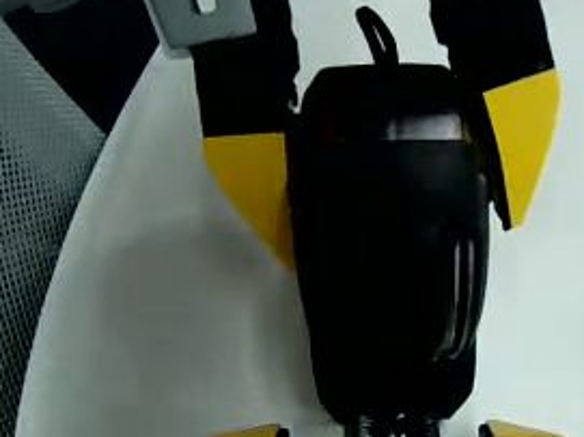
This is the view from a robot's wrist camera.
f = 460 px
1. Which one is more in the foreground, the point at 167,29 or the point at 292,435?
The point at 167,29.
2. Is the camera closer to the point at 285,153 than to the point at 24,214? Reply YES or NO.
YES.
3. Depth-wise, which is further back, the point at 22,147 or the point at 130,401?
The point at 22,147.
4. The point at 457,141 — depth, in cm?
Around 9.3 centimeters.
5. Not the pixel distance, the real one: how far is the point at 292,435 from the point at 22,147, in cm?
Around 19.7 centimeters.
